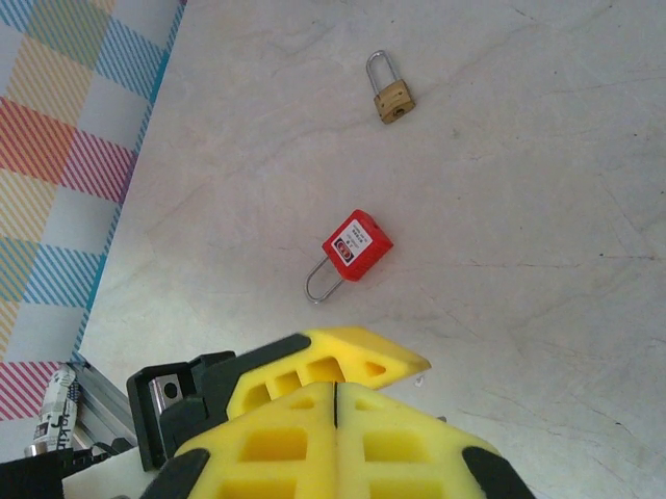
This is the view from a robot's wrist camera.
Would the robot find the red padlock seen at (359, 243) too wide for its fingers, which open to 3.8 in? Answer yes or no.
no
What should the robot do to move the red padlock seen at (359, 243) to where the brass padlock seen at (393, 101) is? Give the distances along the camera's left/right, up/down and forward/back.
1.2 in right; 4.7 in up; 0.7 in forward
